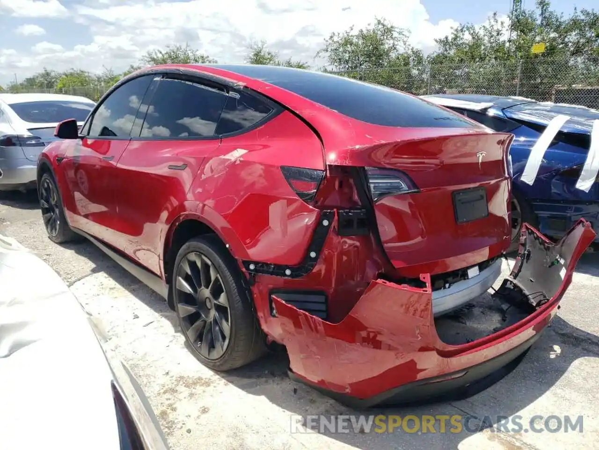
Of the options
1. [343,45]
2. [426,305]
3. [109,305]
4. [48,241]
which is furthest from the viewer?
[343,45]

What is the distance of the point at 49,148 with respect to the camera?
4.66 m

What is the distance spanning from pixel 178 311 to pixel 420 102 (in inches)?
77.6

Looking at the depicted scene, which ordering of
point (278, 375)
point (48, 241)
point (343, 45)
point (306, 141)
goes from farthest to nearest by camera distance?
point (343, 45) > point (48, 241) > point (278, 375) > point (306, 141)

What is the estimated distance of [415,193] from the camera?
202 centimetres

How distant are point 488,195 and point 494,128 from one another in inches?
97.7

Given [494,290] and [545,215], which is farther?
[545,215]

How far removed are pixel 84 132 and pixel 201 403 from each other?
2780 millimetres

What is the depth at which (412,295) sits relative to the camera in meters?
1.75

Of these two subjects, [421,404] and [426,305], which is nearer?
[426,305]

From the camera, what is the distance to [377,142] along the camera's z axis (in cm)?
198

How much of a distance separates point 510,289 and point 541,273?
21cm

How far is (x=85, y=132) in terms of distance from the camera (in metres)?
4.13

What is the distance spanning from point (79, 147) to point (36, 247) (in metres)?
1.55

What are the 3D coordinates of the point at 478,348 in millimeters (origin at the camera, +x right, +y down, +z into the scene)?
(769, 533, 2027)

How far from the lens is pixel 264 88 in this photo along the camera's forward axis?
97.6 inches

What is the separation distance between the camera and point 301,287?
81.0 inches

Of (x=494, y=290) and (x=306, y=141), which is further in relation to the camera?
(x=494, y=290)

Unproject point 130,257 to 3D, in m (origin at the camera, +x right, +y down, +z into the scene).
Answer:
(-1.25, 0.24, 3.47)

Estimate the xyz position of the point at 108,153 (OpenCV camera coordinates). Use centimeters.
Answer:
(-142, -53, 351)

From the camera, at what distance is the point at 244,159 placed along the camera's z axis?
2.29 meters

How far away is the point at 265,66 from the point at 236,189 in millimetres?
1195

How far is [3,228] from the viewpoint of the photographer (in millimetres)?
5812
